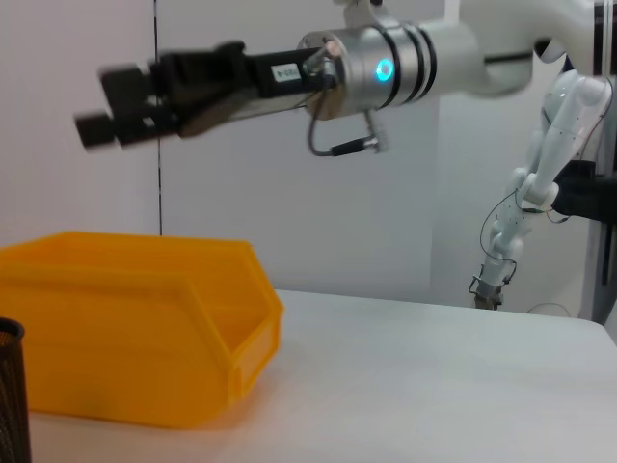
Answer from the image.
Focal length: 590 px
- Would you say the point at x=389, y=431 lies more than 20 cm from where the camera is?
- Yep
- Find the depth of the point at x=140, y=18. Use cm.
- About 79.7 cm
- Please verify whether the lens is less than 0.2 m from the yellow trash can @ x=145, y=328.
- Nope
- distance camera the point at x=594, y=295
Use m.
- About 2.134 m
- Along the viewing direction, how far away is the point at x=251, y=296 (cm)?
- About 52.2 cm
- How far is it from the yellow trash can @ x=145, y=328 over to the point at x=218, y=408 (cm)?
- About 7.6 cm
